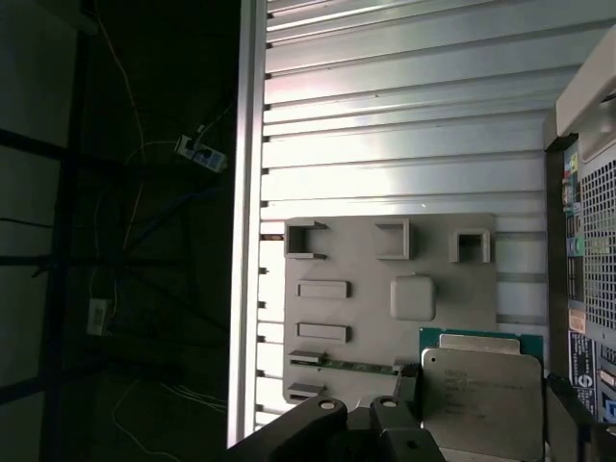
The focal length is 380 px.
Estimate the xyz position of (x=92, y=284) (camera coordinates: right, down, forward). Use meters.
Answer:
(-0.974, 0.210, 1.730)

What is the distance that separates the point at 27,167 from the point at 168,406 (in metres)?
1.12

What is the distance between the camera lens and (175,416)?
1.52m

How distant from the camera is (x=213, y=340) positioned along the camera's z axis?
4.926 ft

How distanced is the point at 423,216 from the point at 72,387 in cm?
190.8

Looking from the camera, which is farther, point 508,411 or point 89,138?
point 89,138

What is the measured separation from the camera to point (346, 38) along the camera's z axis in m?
0.41

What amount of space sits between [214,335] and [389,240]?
126.7 cm

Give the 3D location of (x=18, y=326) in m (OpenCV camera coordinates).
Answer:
(-1.211, 0.372, 1.590)

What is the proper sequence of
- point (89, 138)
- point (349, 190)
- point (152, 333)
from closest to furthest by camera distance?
point (349, 190)
point (152, 333)
point (89, 138)

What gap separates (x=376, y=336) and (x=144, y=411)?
1.53 metres

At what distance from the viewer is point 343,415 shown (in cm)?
12.3

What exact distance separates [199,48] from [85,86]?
0.58 metres

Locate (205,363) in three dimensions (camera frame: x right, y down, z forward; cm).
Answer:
(-39.8, 49.4, 150.3)

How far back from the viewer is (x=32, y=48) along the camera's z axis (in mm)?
1502

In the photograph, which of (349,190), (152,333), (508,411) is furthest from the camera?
(152,333)

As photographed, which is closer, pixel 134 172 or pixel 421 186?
pixel 421 186

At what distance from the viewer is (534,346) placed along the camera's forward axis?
162mm

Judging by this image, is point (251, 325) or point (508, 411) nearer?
point (508, 411)

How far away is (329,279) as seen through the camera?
395 millimetres

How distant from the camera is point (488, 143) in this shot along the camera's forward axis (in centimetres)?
36.0

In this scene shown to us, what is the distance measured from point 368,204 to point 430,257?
0.08 metres

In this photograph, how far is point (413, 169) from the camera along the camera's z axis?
0.38 meters
